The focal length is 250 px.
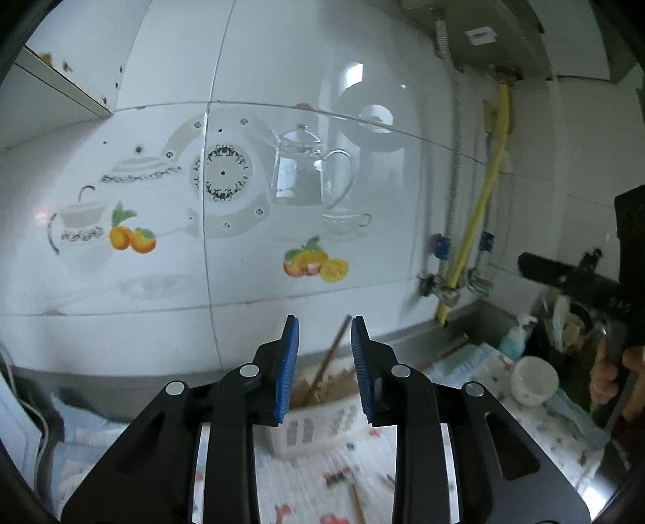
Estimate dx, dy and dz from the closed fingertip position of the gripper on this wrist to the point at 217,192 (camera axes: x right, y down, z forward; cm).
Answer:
(-12.3, -11.3, 12.7)

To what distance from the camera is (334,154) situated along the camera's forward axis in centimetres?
30.6

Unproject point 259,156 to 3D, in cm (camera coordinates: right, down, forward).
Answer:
(-7.7, -12.3, 26.7)

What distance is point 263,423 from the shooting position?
63 millimetres

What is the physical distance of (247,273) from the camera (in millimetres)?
302

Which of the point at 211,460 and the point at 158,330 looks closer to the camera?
the point at 211,460

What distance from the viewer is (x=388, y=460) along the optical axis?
0.924 ft

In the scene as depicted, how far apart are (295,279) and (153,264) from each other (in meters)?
0.19

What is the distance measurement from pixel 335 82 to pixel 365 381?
34.5 cm

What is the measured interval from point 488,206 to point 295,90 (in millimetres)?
438

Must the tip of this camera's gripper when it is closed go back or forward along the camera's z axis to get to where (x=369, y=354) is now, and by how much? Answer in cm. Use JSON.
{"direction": "back", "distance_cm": 4.3}

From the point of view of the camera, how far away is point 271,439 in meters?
0.27

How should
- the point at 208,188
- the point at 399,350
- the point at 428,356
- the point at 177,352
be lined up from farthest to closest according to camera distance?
the point at 428,356
the point at 399,350
the point at 177,352
the point at 208,188

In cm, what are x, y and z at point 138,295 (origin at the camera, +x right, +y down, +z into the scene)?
(-23.2, 4.3, 24.3)

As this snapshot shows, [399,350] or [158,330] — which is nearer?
[158,330]

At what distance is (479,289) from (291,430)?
45.4 centimetres

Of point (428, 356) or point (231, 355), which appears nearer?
point (231, 355)

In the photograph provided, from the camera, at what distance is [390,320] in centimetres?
44.4

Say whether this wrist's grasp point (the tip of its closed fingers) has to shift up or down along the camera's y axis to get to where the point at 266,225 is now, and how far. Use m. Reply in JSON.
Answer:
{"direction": "up", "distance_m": 0.078}

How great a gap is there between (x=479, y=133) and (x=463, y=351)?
1.698ft

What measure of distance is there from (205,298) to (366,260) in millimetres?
238

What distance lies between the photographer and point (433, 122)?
1.191ft

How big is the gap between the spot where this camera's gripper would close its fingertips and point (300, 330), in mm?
244

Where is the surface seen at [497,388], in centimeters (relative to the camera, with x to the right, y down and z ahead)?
(38.4, 28.5, 39.9)

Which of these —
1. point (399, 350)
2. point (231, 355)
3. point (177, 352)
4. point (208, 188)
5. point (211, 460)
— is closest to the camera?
point (211, 460)

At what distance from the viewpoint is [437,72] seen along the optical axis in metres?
0.34

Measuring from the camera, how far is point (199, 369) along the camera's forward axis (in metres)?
0.31
